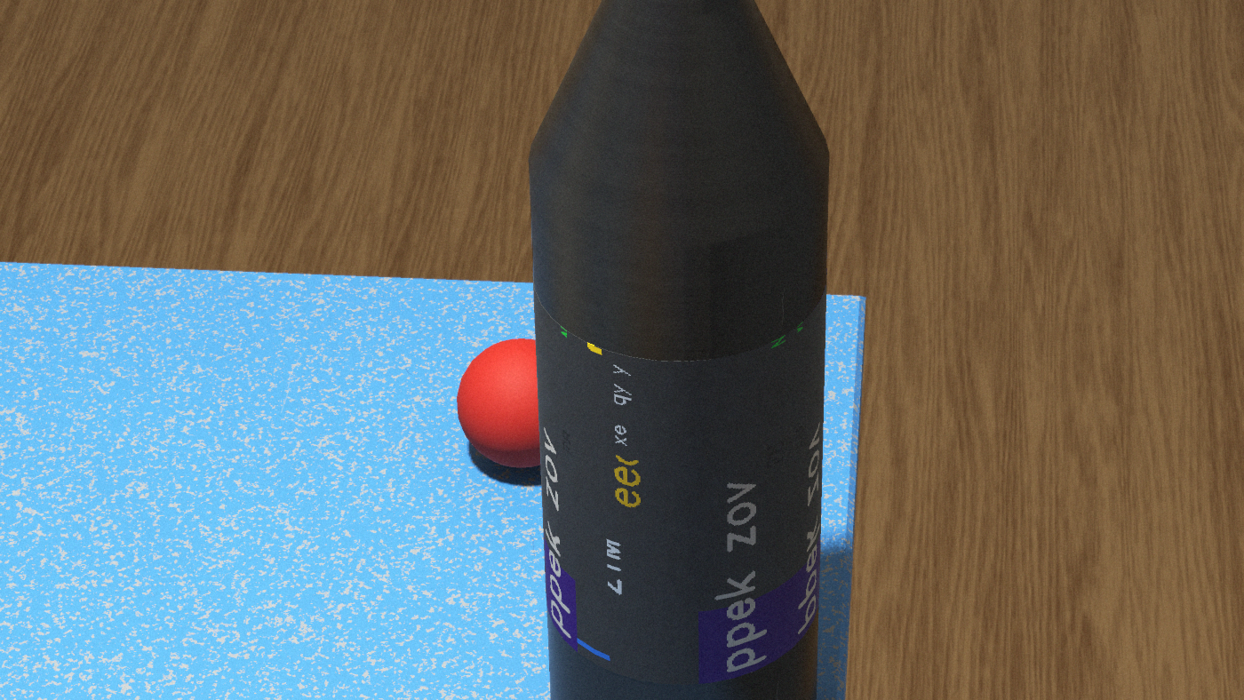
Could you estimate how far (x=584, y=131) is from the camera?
832 mm

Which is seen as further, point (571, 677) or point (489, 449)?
point (489, 449)

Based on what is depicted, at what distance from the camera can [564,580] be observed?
91.7 cm

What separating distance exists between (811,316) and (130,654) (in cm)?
24.8

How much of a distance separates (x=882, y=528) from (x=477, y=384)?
45.29 inches

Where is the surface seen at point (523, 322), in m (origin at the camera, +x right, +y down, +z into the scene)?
(-0.032, -0.009, 1.113)

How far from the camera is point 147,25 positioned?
265.5 cm

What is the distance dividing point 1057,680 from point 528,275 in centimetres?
53.3

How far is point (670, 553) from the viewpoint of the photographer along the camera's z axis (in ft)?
2.92

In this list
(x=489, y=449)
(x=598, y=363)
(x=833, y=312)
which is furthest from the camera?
(x=833, y=312)

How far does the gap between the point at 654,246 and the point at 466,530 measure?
0.22m

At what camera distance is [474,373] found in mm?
1036

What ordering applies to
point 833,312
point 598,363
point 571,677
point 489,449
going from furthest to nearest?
point 833,312, point 489,449, point 571,677, point 598,363

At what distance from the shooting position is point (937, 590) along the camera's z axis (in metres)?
2.11

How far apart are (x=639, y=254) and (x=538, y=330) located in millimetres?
57

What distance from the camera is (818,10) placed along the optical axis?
8.714 ft

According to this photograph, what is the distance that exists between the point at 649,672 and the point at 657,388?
9.8 centimetres

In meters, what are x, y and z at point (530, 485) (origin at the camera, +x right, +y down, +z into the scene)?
(-0.028, 0.042, 1.047)

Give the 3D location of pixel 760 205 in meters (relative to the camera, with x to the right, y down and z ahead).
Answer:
(0.034, -0.035, 0.831)

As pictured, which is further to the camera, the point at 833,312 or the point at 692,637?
the point at 833,312

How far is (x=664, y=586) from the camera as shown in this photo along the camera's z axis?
896mm

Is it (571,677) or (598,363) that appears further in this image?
(571,677)

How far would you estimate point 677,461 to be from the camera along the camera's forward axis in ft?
2.85
